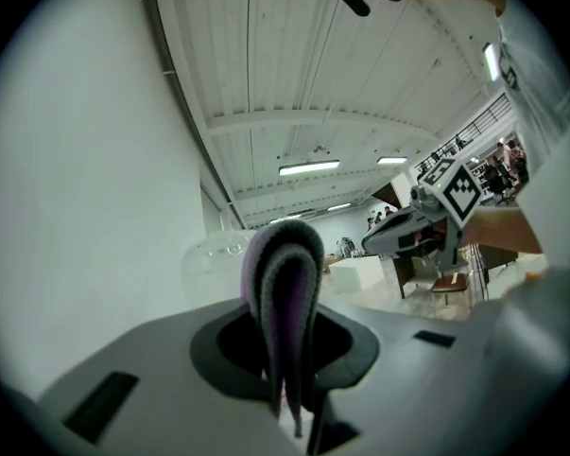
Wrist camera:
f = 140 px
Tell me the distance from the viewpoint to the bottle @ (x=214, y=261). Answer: 0.28 meters
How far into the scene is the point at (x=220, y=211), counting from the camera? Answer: 2.88 meters
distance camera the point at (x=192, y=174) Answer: 1.17 meters
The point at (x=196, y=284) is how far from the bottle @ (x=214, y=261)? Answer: 0.07 meters
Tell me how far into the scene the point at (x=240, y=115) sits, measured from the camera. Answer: 1.31 meters
